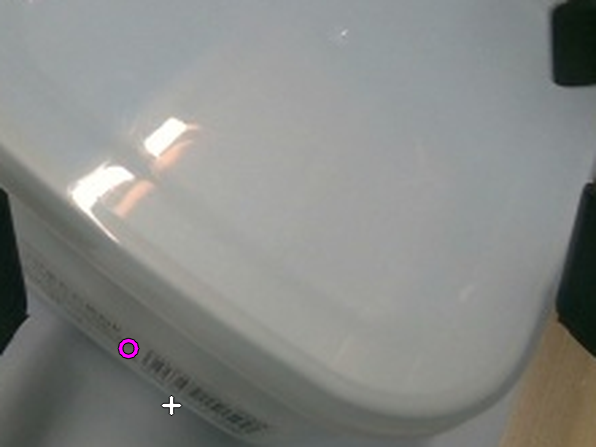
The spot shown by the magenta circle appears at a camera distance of 108 mm.
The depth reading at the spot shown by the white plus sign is 135 mm.
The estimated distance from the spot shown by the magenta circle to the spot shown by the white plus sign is 32 mm.
